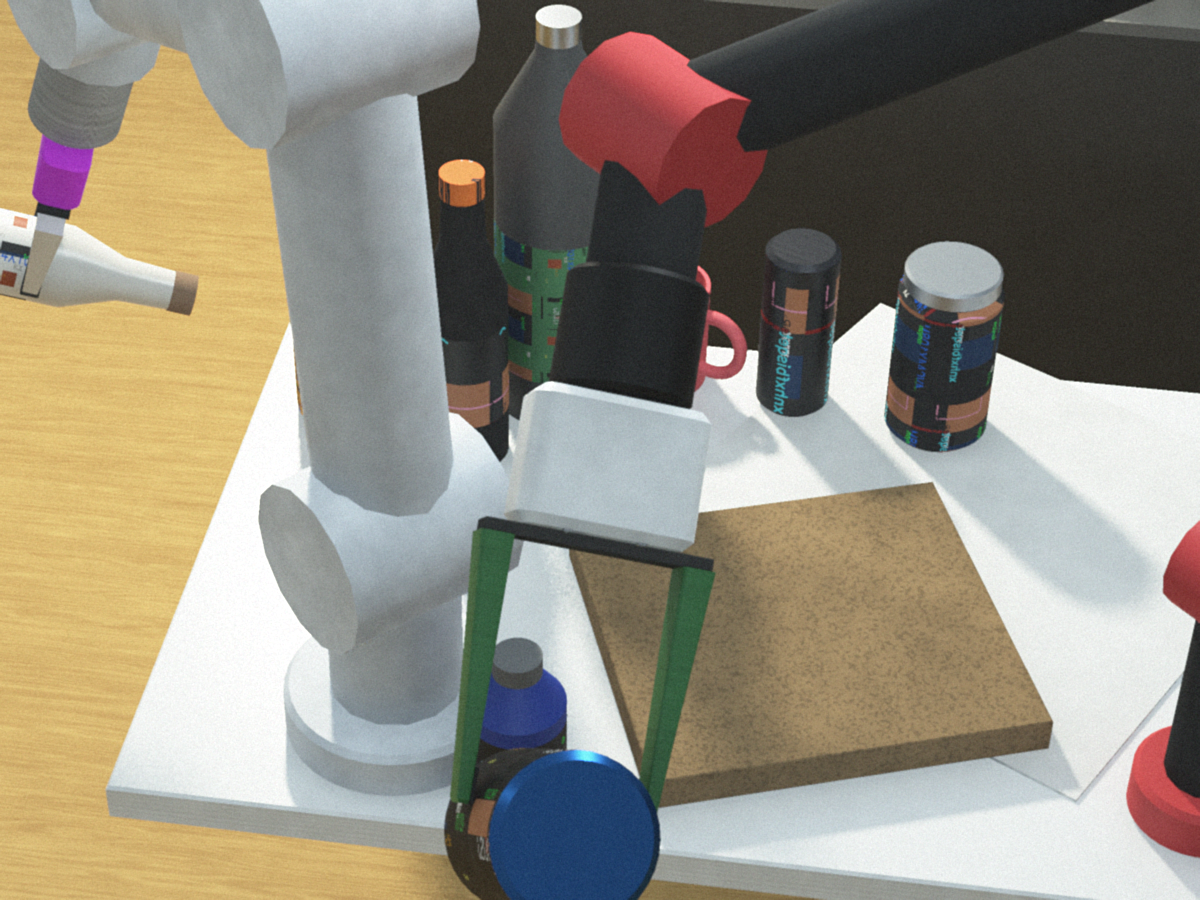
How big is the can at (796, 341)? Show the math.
Real size ~ 14.0 cm
Opposite edges: (790, 416), (805, 229)
Size in pixels = sqrt((805 - 790)**2 + (416 - 229)**2) = 188 px
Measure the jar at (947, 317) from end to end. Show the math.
Real size ~ 14.9 cm
Opposite edges: (928, 450), (958, 242)
Size in pixels = sqrt((958 - 928)**2 + (450 - 242)**2) = 210 px
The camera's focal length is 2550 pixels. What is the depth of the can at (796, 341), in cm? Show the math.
Distance from the camera = focal length * real size / size in pixels = 2550 * 14.0 / 188 = 189.9 cm
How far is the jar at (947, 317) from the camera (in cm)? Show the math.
Distance from the camera = focal length * real size / size in pixels = 2550 * 14.9 / 210 = 180.9 cm
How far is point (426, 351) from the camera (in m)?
1.415
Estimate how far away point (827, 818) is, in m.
1.547
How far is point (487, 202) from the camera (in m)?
2.191
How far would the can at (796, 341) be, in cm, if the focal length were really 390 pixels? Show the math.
Distance from the camera = focal length * real size / size in pixels = 390 * 14.0 / 188 = 29.0 cm
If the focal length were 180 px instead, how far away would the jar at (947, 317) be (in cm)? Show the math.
Distance from the camera = focal length * real size / size in pixels = 180 * 14.9 / 210 = 12.8 cm
